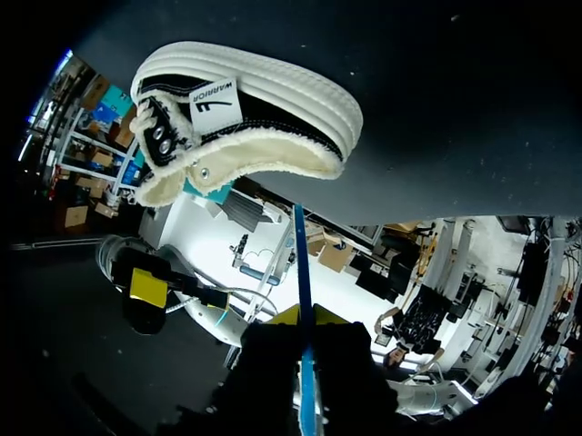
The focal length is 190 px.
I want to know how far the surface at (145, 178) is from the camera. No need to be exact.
About 0.1 metres

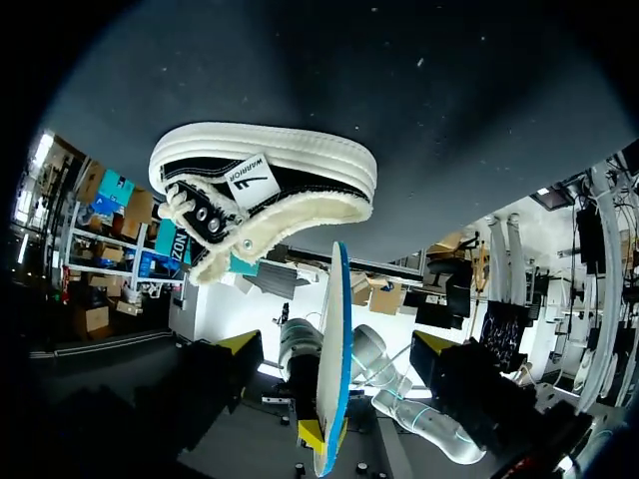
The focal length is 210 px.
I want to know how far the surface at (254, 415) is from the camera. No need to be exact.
About 2.6 metres

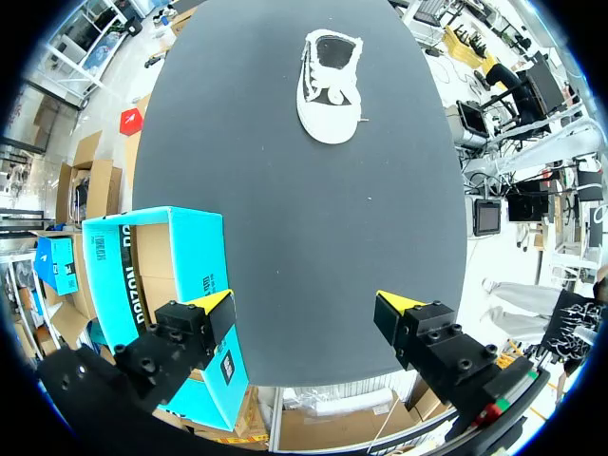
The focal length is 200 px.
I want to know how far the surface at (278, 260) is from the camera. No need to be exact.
About 0.3 metres

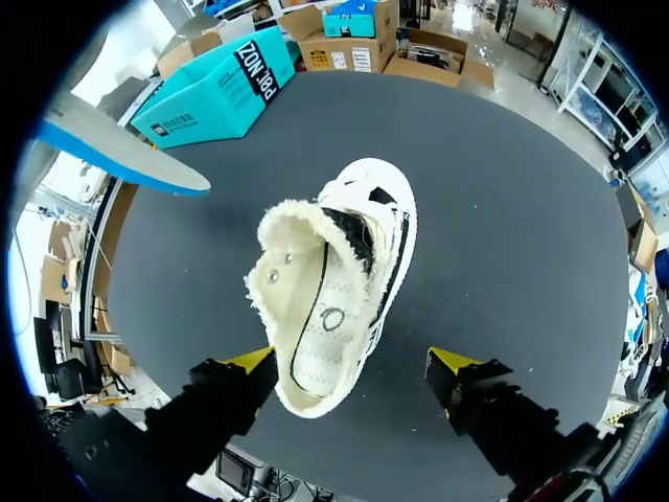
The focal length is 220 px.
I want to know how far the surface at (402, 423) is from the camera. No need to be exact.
About 0.2 metres

